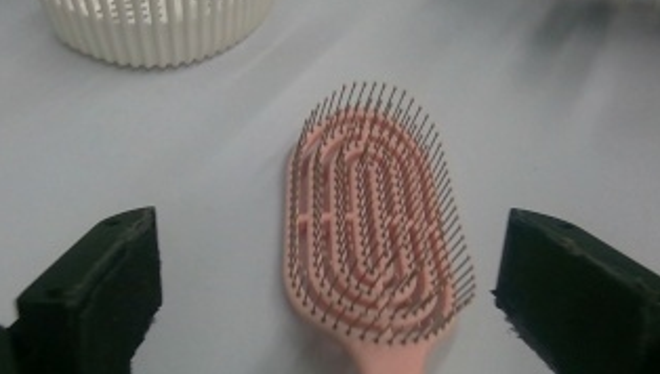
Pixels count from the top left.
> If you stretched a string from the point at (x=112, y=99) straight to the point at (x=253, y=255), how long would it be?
11.6 centimetres
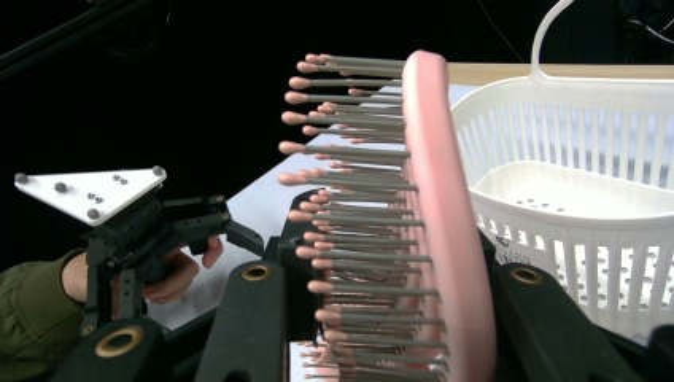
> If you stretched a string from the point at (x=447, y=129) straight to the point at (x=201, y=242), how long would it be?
28.9 centimetres
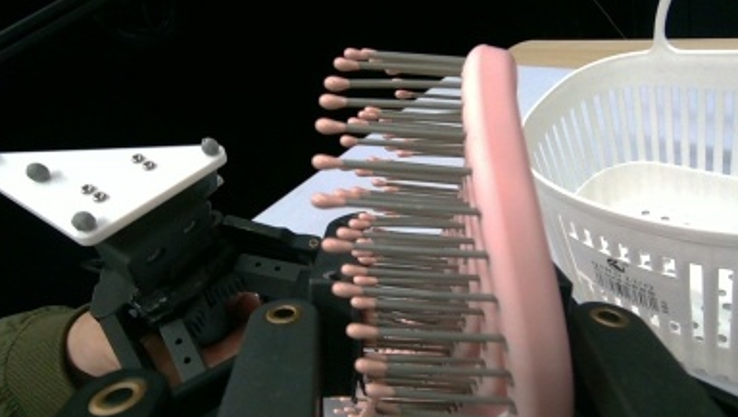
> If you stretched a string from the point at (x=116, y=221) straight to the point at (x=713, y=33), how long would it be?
138.0 centimetres
